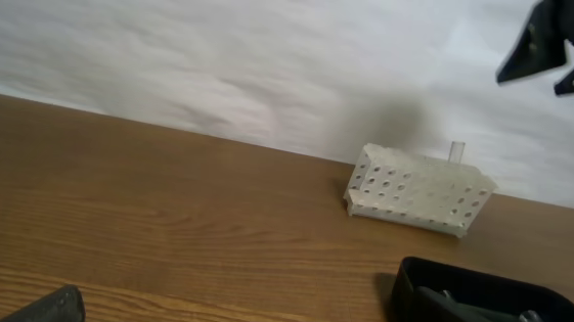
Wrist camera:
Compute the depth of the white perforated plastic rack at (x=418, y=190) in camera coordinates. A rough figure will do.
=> 46 centimeters
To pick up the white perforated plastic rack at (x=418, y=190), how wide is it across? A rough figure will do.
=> 10 centimeters
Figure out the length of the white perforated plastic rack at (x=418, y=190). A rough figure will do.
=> 18 centimeters
